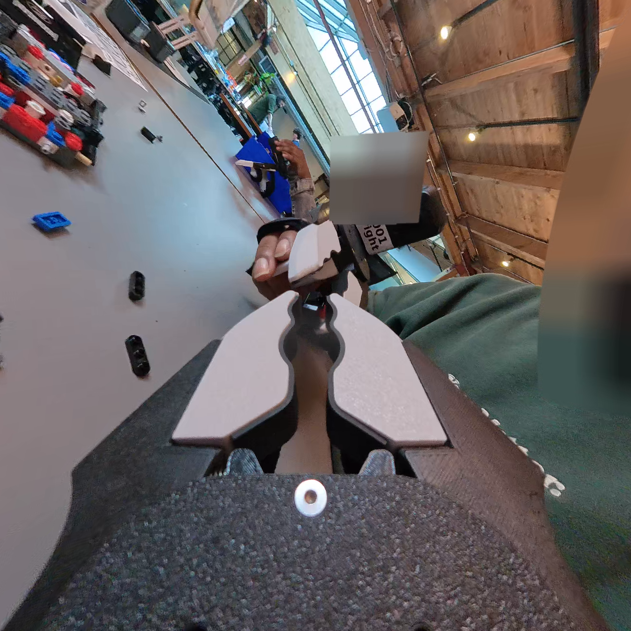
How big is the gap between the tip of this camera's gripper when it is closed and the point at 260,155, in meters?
1.006

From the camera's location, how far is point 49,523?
0.083 meters

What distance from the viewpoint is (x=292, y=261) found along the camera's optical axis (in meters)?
0.166

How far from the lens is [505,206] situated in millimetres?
4398

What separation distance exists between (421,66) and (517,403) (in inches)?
226.65

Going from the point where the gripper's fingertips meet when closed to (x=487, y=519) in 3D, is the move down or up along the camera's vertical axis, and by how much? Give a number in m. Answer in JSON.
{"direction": "down", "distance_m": 0.048}

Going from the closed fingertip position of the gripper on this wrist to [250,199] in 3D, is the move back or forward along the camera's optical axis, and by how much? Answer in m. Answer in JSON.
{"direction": "forward", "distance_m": 0.564}

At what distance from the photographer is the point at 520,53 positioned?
9.000 feet

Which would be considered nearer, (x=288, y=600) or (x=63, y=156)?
(x=288, y=600)

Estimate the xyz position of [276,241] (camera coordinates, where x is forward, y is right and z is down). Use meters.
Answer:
(0.233, -0.034, -0.065)

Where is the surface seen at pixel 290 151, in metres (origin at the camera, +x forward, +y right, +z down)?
(0.898, -0.085, -0.558)

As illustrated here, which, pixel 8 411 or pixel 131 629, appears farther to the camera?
pixel 8 411

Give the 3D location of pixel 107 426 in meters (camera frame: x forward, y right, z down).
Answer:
(0.113, -0.088, 0.047)

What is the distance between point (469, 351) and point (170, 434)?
32.2cm

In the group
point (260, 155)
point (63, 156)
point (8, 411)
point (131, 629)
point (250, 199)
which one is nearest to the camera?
point (131, 629)

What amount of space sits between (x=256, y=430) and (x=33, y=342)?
11.0 cm

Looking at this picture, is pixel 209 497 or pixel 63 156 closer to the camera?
pixel 209 497

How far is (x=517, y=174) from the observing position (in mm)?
3647

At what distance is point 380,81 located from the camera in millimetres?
4423

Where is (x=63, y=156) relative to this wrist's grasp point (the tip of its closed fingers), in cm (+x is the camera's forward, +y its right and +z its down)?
(3.2, -16.6, -9.6)

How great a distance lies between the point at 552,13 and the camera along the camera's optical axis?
7.568ft

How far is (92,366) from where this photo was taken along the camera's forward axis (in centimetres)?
12.1

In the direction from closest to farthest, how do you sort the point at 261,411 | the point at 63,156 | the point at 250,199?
the point at 261,411 → the point at 63,156 → the point at 250,199

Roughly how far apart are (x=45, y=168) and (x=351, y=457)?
24.2 centimetres

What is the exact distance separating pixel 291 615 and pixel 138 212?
0.274 meters

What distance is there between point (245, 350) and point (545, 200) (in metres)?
4.966

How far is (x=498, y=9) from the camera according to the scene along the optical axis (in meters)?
2.674
